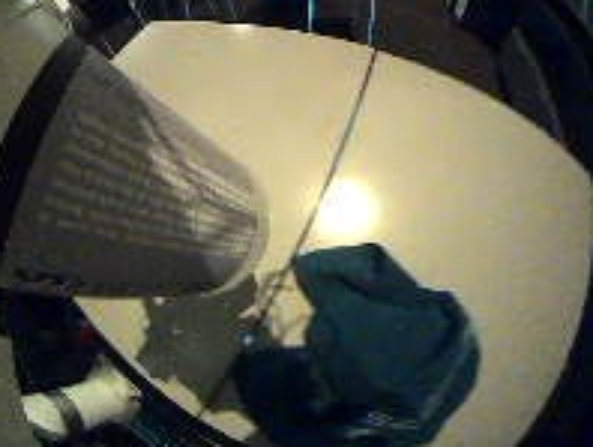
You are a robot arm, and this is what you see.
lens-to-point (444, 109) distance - 41.6 centimetres.
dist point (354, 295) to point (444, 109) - 42.7 centimetres.
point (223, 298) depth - 33.6 centimetres.
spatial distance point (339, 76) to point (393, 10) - 259.3 centimetres.
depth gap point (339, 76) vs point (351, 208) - 6.0 centimetres.
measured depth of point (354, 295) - 31.8 centimetres.
